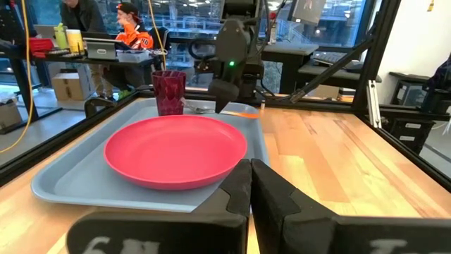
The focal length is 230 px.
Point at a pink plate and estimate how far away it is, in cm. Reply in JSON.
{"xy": [173, 152], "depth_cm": 46.3}
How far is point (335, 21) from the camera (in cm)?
319.8
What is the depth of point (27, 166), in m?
0.383
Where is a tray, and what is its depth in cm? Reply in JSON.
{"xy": [77, 180], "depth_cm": 36.3}
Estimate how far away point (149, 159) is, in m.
0.432
